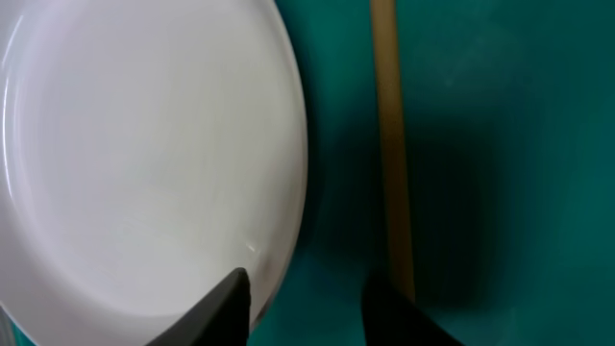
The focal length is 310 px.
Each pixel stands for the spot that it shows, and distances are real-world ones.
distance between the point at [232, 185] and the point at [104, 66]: 3.2 inches
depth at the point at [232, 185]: 4.5 inches
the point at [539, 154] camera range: 3.5 inches
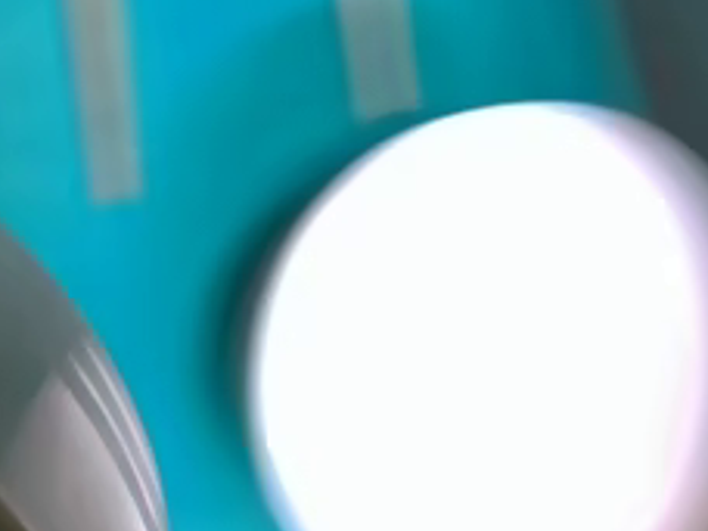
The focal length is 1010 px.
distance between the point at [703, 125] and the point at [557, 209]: 2.2 inches
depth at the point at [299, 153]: 10.3 inches
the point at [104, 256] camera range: 9.5 inches
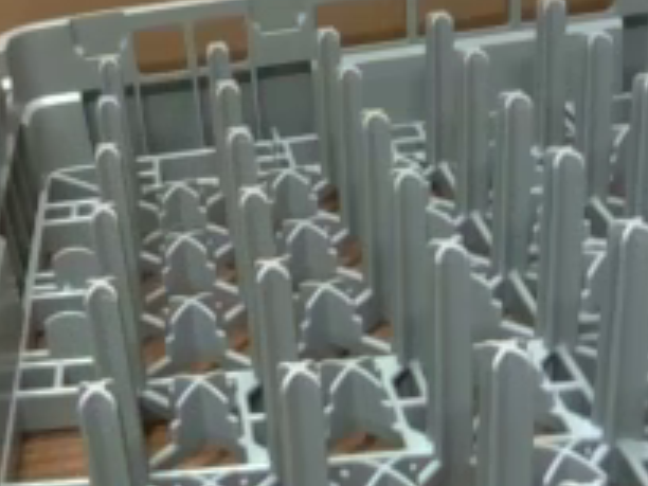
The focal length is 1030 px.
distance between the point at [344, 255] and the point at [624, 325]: 6.6 inches
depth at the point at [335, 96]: 21.7 inches
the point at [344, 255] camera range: 19.4 inches
